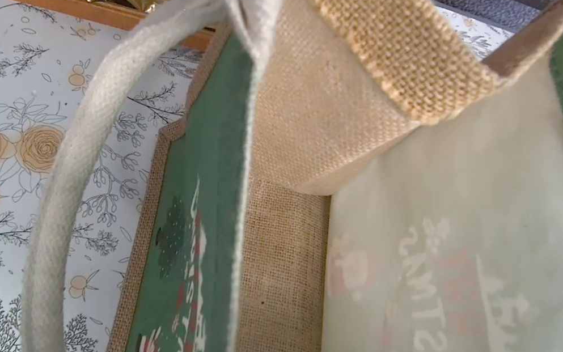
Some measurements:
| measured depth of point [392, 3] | 11 cm |
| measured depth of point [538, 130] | 16 cm |
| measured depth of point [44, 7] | 29 cm |
